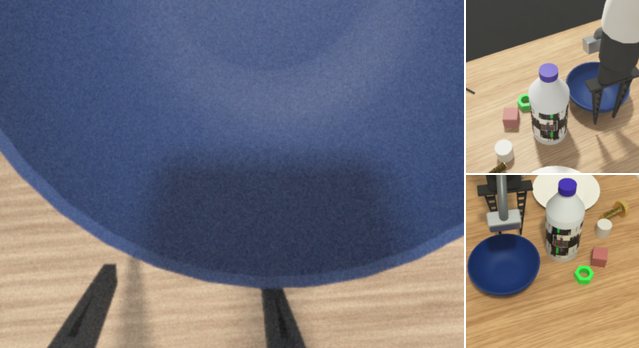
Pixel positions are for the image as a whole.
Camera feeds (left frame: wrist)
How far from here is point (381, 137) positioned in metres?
0.14

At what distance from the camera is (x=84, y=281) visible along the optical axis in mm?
169

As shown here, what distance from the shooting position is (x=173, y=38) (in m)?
0.14

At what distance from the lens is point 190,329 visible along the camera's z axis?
17.6cm

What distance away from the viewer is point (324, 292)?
173 millimetres

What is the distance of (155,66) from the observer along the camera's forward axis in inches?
5.43
